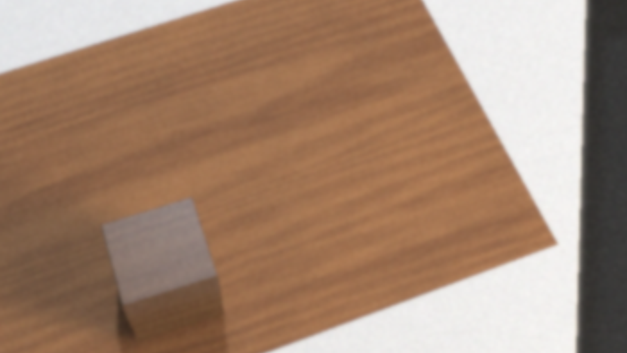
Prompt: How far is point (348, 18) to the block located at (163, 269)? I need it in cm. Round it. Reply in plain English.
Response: Close to 21 centimetres.

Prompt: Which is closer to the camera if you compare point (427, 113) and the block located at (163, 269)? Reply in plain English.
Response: The block located at (163, 269) is in front.

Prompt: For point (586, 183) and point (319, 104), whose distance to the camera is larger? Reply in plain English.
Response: It would be point (586, 183).

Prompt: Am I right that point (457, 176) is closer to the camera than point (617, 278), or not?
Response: Yep.

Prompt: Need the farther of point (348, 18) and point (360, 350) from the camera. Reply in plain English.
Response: The farther one is point (348, 18).

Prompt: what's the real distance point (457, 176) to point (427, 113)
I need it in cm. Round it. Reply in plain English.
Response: Looks like 4 centimetres.

